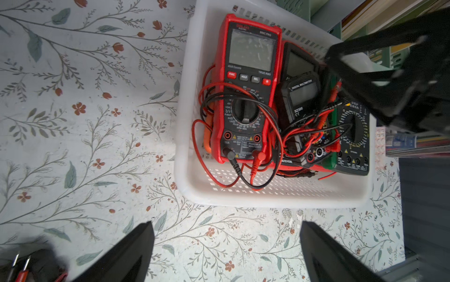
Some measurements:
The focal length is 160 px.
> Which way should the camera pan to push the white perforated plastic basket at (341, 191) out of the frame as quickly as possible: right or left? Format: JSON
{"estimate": "left"}
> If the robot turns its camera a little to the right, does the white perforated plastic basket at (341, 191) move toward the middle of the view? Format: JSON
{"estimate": "yes"}
